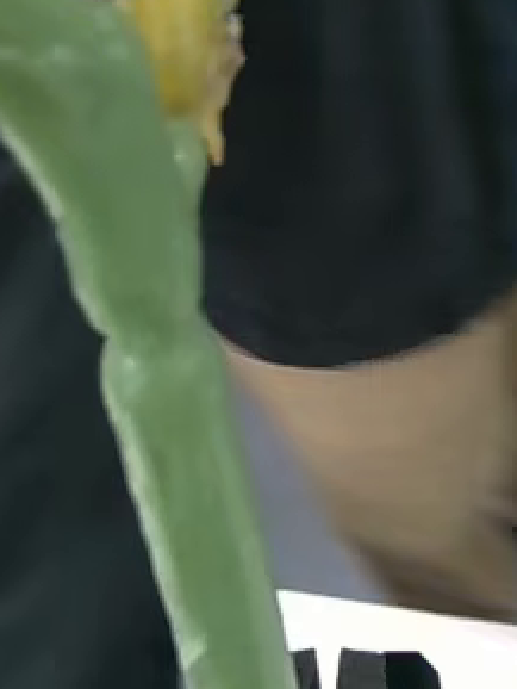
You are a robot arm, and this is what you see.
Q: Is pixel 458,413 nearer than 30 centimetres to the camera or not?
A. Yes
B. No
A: B. No
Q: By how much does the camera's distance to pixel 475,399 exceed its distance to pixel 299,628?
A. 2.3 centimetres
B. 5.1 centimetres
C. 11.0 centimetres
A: C. 11.0 centimetres
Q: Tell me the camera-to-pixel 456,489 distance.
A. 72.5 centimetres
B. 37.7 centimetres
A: A. 72.5 centimetres
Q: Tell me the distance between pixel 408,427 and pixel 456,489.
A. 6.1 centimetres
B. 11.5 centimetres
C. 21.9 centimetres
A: B. 11.5 centimetres
